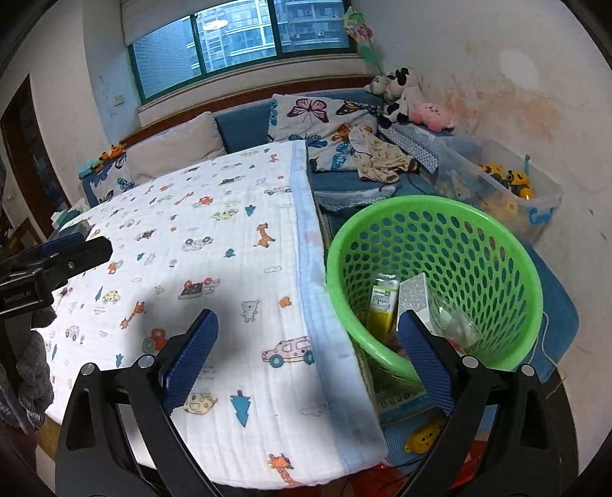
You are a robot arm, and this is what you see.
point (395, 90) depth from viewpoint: 1.01 m
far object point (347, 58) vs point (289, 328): Point (347, 58)
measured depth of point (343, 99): 1.17 m
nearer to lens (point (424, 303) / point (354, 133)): Point (424, 303)
